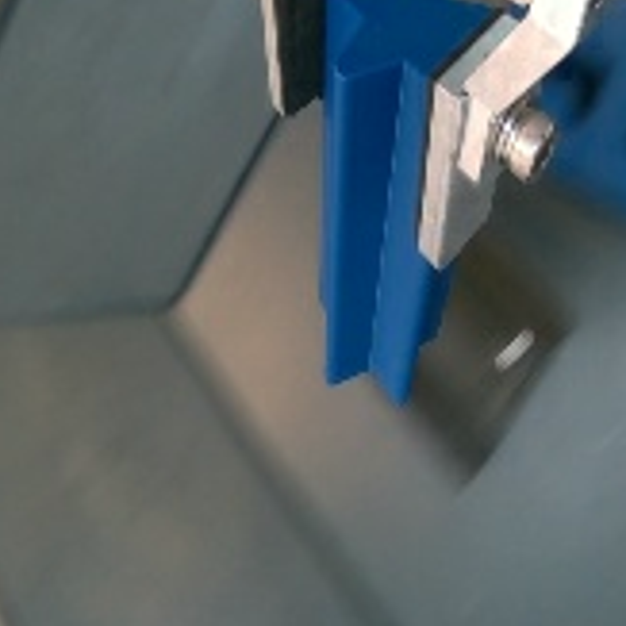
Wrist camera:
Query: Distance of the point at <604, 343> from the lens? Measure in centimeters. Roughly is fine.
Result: 40 cm
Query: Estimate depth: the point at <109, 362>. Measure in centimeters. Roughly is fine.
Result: 54 cm
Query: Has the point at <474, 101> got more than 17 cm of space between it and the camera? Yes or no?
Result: No
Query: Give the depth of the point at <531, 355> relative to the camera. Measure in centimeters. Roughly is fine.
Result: 41 cm
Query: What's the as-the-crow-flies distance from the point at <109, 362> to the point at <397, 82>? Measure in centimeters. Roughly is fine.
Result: 47 cm
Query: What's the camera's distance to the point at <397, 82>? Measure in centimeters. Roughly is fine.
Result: 12 cm
